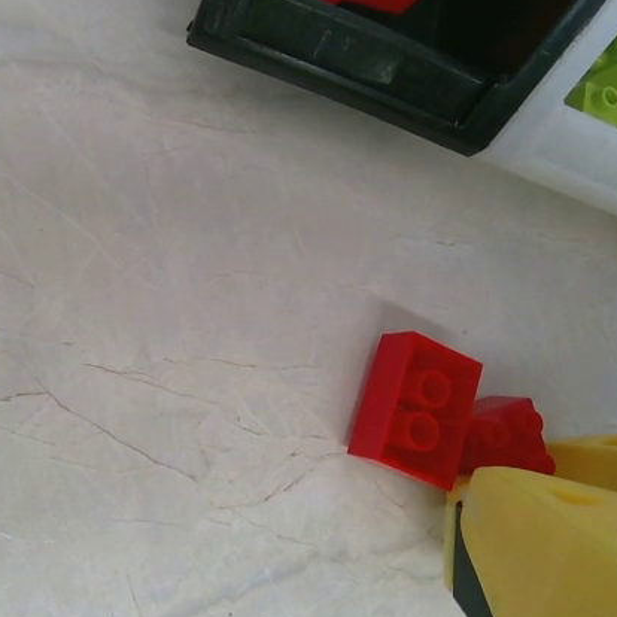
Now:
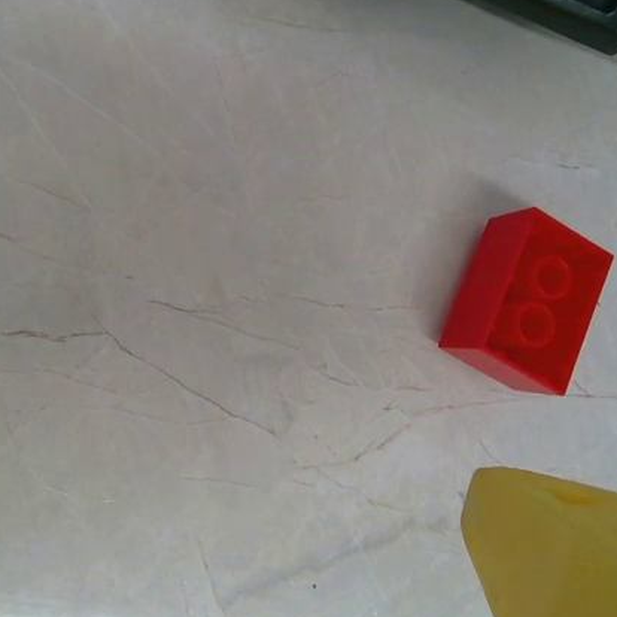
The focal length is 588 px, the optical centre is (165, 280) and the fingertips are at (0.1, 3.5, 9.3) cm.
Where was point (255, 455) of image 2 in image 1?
[177, 498]
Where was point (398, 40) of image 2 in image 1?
[300, 139]
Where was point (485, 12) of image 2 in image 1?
[372, 117]
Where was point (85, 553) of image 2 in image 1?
[26, 589]
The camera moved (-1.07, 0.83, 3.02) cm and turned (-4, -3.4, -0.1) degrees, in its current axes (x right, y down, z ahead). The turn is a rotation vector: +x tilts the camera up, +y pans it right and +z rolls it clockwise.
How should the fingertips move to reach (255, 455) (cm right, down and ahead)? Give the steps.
Match in image 1: (177, 498)
Lens distortion: small
Without the rotation = (177, 498) rotated by (4, 3.4, 0.1) degrees = (211, 453)
Shift in x = 211 - 255 = -44 px
Pixels from centre = 211 - 165 = 46 px
Depth = (focal length × move right - pixels from centre × move ahead) / shift = (588 × (-1.07) - 46 × 3.02) / (-44) = (-629.16 - 138.92) / (-44) = -768.08 / (-44) = 17.5 cm
Right of the camera = (x - centre x) × depth / focal length = (255 - 165) × 17.5 / 588 = 2.7 cm
Down from the camera = (y - centre y) × depth / focal length = (455 - 280) × 17.5 / 588 = 5.2 cm
From the fingertips = (right, down, depth) - fingertips = (2.7, 5.2, 17.5) - (0.1, 3.5, 9.3) = (2.6, 1.7, 8.2) cm
Between the fingers? no
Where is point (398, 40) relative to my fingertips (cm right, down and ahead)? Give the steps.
Match in image 1: (300, 139)
Lens distortion: small
Without the rotation = (300, 139) rotated by (4, 3.4, 0.1) degrees = (341, 92)
Shift in x = 341 - 398 = -57 px
Pixels from centre = 341 - 165 = 176 px
Depth = (focal length × move right - pixels from centre × move ahead) / shift = (588 × (-1.07) - 176 × 3.02) / (-57) = (-629.16 - 531.52) / (-57) = -1160.68 / (-57) = 20.4 cm
Right of the camera = (x - centre x) × depth / focal length = (398 - 165) × 20.4 / 588 = 8.1 cm
Down from the camera = (y - centre y) × depth / focal length = (40 - 280) × 20.4 / 588 = -8.3 cm
From the fingertips = (right, down, depth) - fingertips = (8.1, -8.3, 20.4) - (0.1, 3.5, 9.3) = (8.0, -11.8, 11.1) cm
Between the fingers? no
